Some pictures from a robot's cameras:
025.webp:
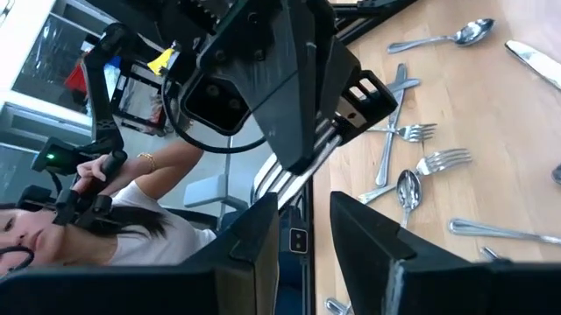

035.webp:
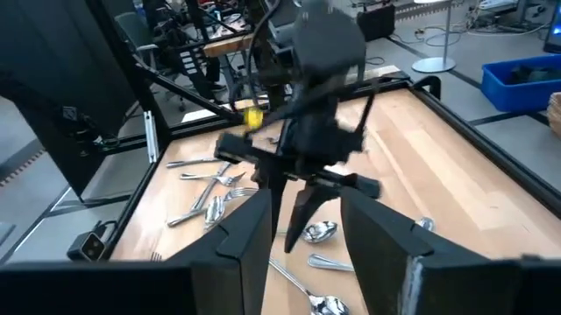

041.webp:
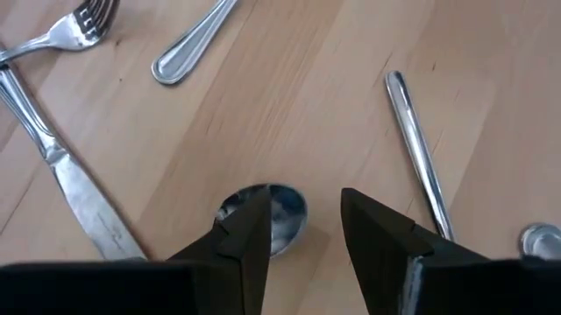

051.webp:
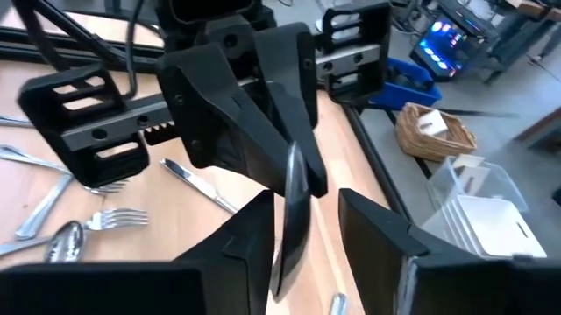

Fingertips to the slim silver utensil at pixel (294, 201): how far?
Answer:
2.6 cm, roughly.
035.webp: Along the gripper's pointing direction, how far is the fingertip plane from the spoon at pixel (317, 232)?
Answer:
The spoon at pixel (317, 232) is 27.5 cm ahead.
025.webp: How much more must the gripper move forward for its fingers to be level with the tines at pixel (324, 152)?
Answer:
1.1 cm forward.
